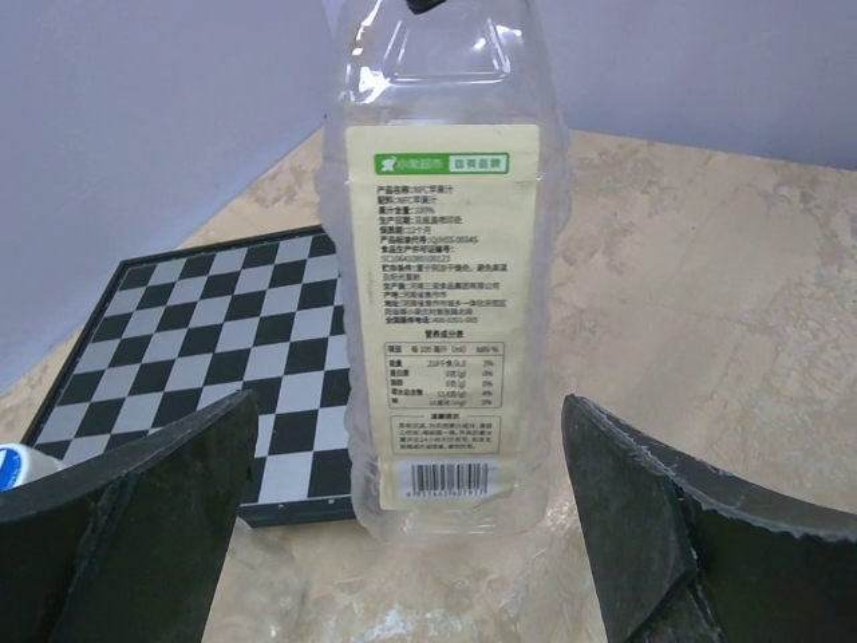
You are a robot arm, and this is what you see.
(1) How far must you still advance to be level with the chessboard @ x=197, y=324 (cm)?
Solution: Roughly 24.5 centimetres.
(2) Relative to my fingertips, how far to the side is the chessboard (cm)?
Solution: That's 21.4 centimetres left.
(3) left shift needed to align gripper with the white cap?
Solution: yes
